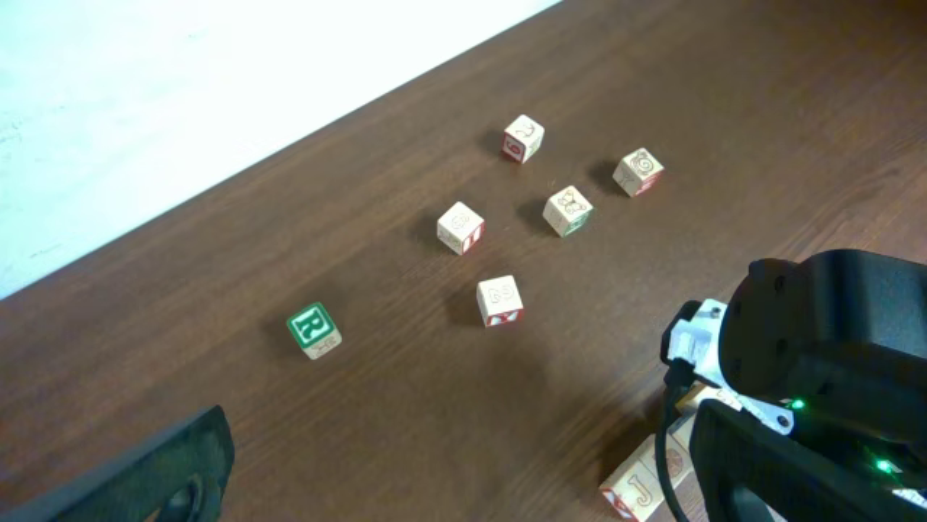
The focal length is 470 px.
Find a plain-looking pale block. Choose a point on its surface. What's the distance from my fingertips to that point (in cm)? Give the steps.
Where the fingertips would meet: at (460, 428), depth ≈ 9.5 cm
Plain-looking pale block: at (461, 225), depth ≈ 41.9 cm
Forward = object depth − fingertip depth = 41.9 − 9.5 = 32.4 cm
Right of the fingertips ≈ -0.2 cm
Down from the fingertips ≈ -6.6 cm
Straight-line distance = √(forward² + right² + down²) = √(32.4² + (-0.2)² + (-6.6)²) = 33.1 cm
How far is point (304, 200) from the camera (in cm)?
46.0
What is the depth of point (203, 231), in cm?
44.1
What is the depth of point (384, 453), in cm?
36.0
